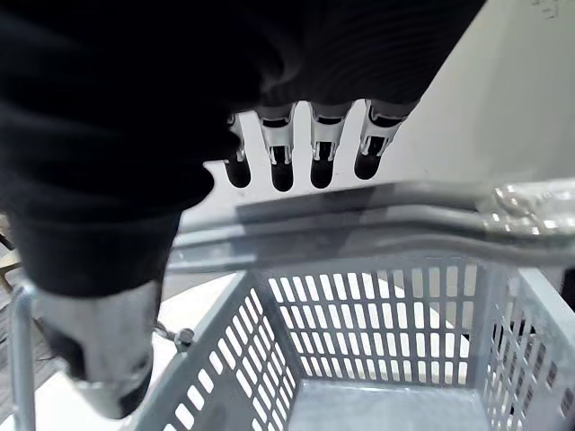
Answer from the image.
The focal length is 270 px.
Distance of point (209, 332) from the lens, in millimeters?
235
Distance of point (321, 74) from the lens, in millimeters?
71
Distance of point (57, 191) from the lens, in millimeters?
54
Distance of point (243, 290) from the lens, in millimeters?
286
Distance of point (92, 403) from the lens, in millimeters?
108
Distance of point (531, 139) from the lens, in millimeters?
511
